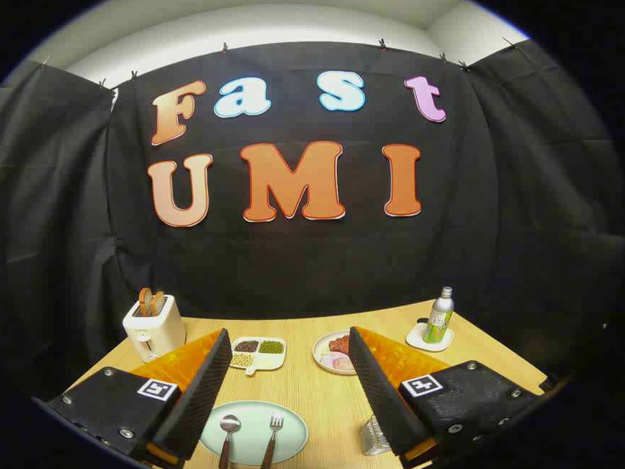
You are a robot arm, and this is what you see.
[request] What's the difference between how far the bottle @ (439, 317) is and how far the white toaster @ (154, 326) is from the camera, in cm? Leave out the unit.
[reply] 8.5
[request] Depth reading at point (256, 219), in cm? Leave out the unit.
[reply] 81.3
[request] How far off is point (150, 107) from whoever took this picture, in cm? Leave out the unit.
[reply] 72.7
